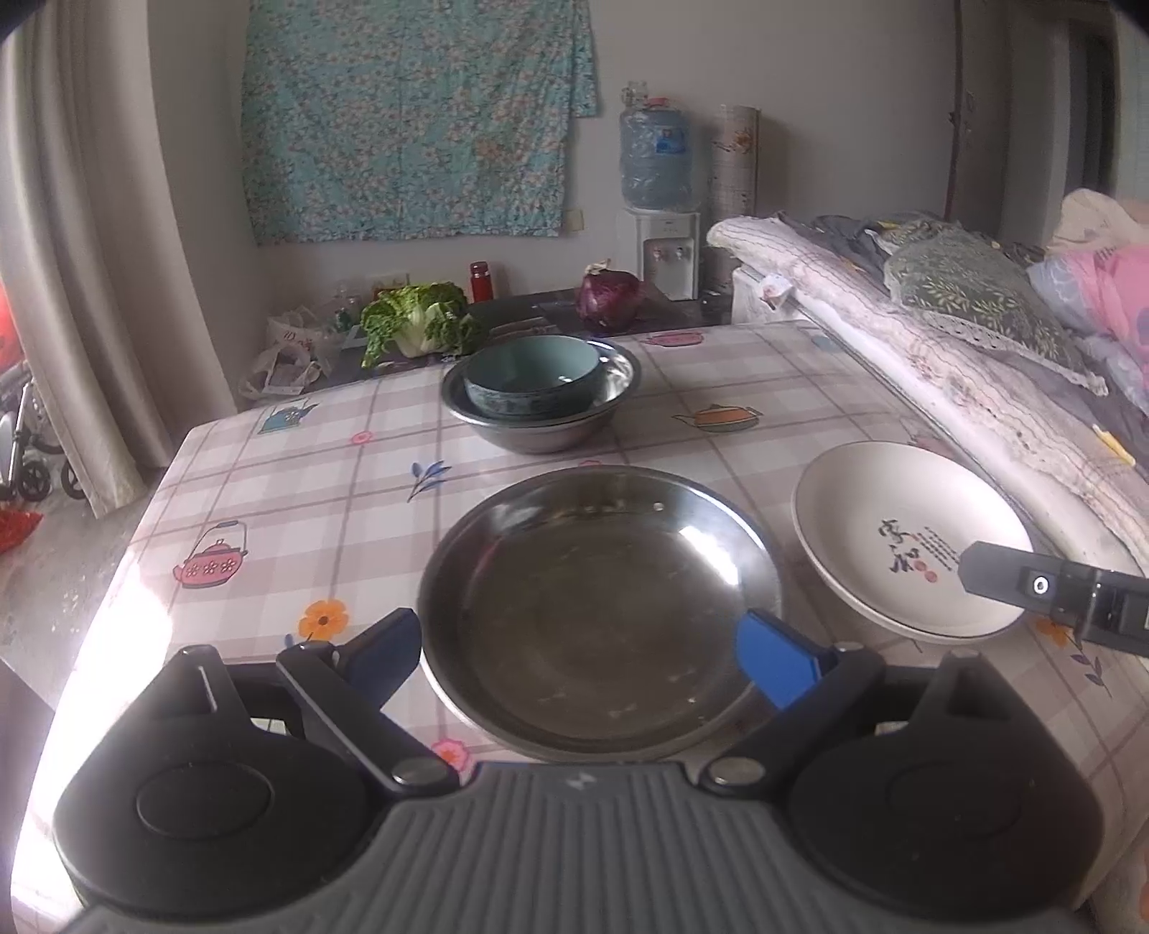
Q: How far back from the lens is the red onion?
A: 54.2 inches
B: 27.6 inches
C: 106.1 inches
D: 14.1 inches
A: B
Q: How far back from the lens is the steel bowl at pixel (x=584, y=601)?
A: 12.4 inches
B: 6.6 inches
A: A
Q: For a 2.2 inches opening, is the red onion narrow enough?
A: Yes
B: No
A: B
